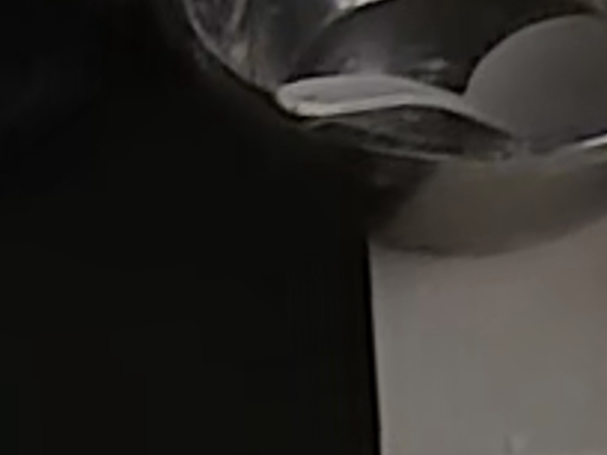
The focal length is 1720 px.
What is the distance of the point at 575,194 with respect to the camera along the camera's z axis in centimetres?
67.3

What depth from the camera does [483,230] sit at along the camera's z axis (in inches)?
26.75

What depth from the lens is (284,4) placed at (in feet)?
2.477

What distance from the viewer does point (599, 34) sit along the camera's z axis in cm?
71.5
